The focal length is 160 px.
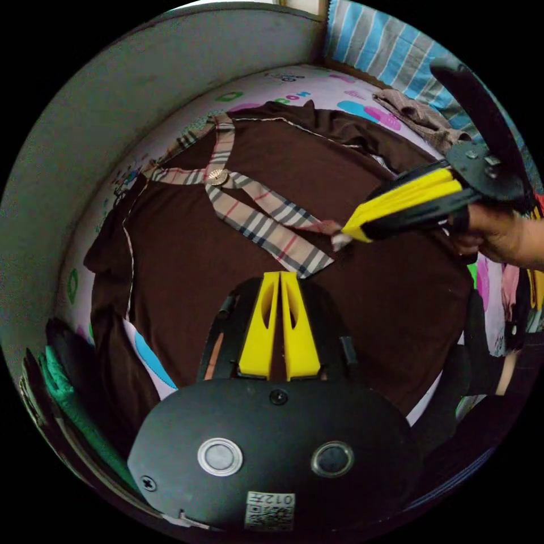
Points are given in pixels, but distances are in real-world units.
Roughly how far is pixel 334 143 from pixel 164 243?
0.352 metres

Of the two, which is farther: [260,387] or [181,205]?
[181,205]

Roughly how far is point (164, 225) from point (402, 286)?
1.268 feet

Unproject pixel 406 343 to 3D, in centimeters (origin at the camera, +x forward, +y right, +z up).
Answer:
(17.7, 19.8, -10.1)

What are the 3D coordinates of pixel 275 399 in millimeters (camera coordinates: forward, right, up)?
(48, 1, -45)

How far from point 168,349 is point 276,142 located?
1.310 ft

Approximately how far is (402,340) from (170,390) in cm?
37.0

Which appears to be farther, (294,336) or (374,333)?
(374,333)

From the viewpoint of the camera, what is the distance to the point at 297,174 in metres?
0.224

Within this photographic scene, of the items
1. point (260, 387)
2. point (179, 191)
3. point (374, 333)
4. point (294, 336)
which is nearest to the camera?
point (260, 387)

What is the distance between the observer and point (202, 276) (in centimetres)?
20.6

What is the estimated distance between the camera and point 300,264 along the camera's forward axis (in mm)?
203

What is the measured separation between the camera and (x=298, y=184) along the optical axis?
0.221 meters

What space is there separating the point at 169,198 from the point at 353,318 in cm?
35.5

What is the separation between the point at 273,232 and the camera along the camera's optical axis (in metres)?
0.210

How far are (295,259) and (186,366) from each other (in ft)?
0.714

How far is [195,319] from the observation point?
198 mm

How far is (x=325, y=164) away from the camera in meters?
0.225

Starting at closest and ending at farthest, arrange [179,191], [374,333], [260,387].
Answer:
[260,387]
[374,333]
[179,191]

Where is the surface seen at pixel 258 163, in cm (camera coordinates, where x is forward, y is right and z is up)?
(23.1, -2.7, 19.2)

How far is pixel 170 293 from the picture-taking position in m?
0.204

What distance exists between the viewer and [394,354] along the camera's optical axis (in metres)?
0.177
